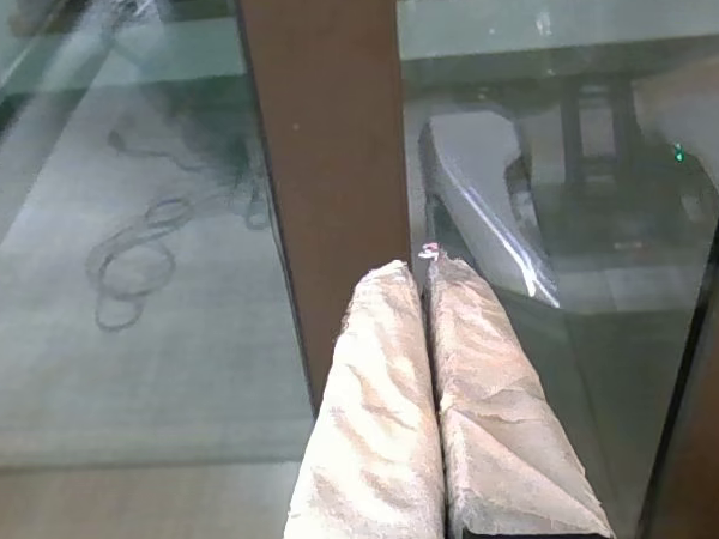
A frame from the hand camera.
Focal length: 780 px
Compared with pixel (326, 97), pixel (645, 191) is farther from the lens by 0.108 m.
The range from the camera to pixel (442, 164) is 0.539 m.
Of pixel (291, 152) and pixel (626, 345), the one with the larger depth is pixel (626, 345).
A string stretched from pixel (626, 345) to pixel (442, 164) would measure 0.259 m.
